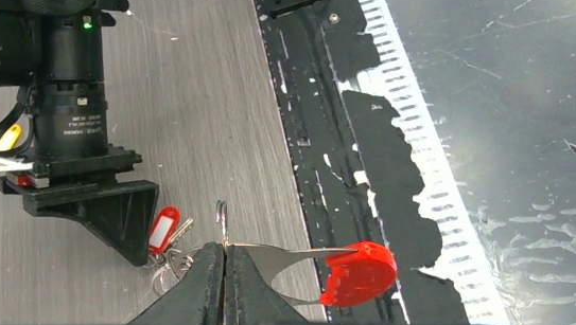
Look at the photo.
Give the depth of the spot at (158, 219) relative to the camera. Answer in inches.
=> 16.7 inches
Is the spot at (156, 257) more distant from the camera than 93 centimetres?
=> nope
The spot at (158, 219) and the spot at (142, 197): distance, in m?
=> 0.070 metres
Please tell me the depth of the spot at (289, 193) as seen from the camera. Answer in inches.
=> 16.5 inches
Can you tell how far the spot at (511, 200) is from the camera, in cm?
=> 38.5 centimetres
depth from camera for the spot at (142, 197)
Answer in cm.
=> 36.0 centimetres
